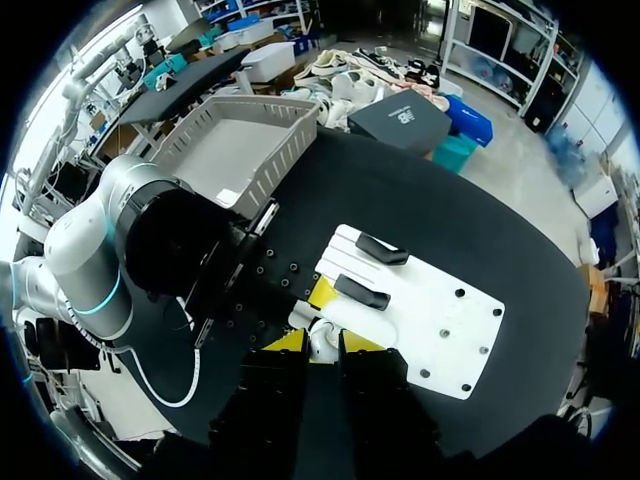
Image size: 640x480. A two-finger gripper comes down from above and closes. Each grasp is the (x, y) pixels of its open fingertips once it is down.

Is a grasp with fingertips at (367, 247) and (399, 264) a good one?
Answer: No

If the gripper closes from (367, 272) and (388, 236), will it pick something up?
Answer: Yes

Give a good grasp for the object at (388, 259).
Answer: [[373, 268], [385, 240]]

